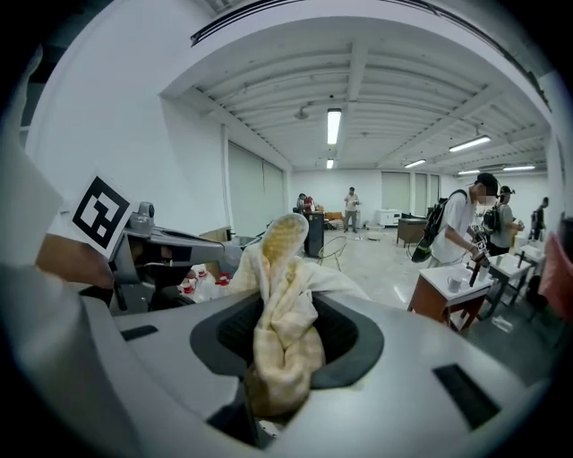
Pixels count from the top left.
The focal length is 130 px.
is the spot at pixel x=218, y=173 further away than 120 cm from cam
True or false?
true
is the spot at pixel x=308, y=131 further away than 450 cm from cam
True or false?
false
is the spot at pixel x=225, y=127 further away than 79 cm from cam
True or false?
true
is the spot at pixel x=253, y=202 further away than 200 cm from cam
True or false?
true
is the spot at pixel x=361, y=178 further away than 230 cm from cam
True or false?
true
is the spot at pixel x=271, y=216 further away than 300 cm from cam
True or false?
true
